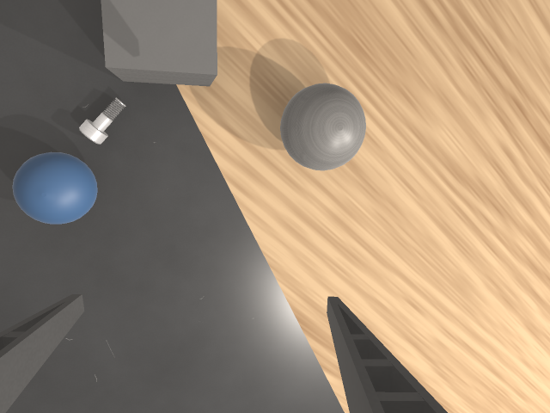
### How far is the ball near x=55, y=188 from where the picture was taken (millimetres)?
It's roughly 191 millimetres from the lens.

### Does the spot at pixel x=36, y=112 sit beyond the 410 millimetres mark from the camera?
nope

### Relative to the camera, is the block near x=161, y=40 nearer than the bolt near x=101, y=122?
yep

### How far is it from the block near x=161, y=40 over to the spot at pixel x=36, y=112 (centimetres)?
Best guess: 10.2 centimetres.

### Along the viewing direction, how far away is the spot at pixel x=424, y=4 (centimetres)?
Its depth is about 26.5 centimetres.

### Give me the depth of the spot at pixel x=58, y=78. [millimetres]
The depth is 216 millimetres.

